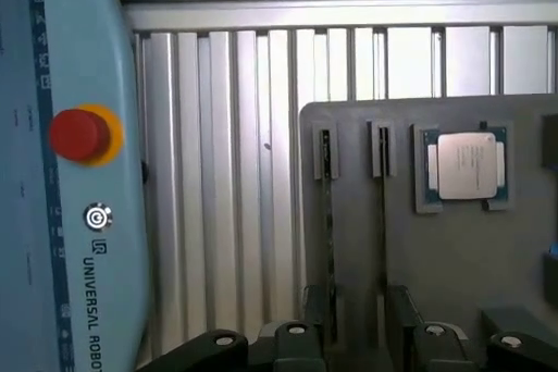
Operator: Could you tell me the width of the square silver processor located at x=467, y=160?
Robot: A gripper closing on the square silver processor located at x=467, y=160 needs an opening of about 49mm.
